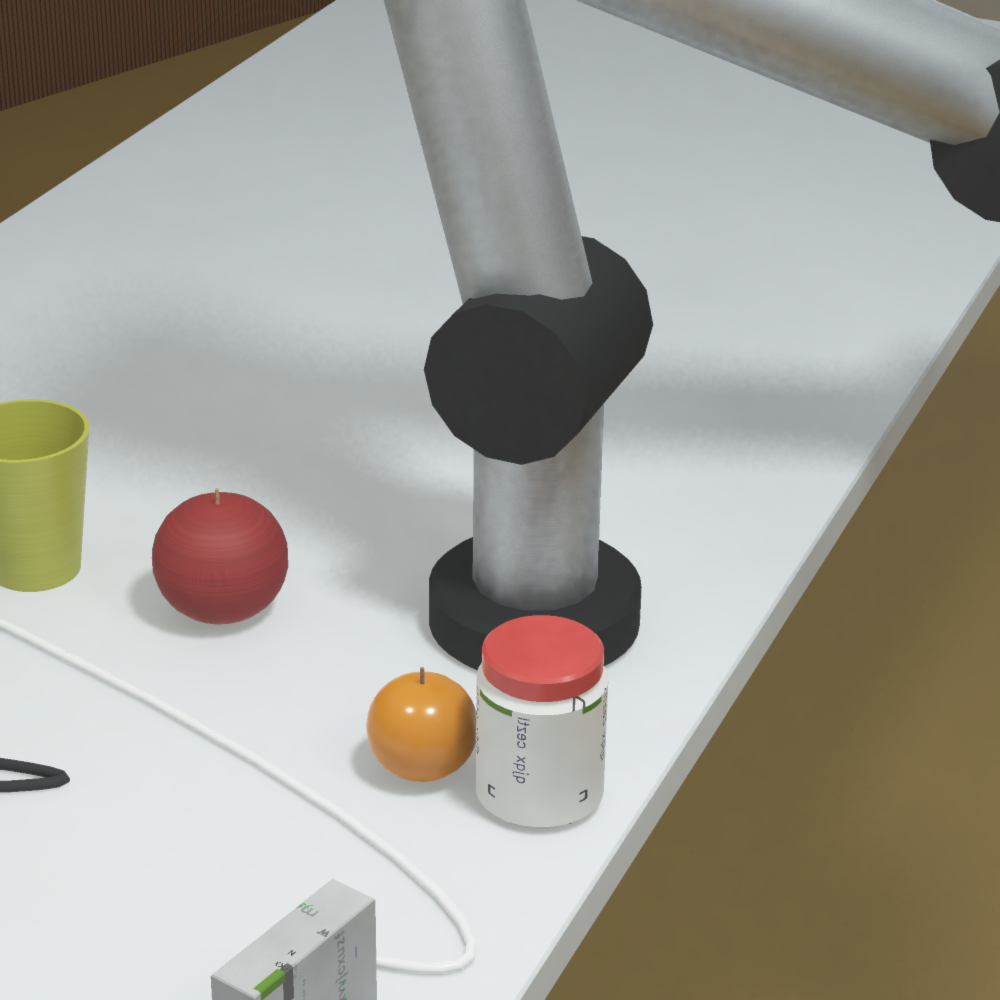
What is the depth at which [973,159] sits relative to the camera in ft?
4.884

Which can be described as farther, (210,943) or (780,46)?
(780,46)

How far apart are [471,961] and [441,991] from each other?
2.5 cm

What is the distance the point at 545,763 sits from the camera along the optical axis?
4.492ft

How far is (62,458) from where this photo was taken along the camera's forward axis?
61.13 inches

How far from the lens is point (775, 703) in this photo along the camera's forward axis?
306.9 centimetres

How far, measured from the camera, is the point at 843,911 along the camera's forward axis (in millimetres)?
2734

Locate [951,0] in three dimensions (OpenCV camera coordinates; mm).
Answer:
(794, -878, 4501)

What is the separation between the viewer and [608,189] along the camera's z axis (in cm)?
215.9

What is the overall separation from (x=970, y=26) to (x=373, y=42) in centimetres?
108.0

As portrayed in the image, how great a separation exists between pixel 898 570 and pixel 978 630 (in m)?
0.163

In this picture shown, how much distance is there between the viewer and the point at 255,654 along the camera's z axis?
5.064 feet

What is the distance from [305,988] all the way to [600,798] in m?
0.258

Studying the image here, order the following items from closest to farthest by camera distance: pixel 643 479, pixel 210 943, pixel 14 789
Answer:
pixel 210 943, pixel 14 789, pixel 643 479

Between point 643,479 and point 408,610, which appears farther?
point 643,479

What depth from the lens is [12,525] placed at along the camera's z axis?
157.0 centimetres

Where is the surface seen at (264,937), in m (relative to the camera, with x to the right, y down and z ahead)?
(-0.111, 0.207, 1.209)

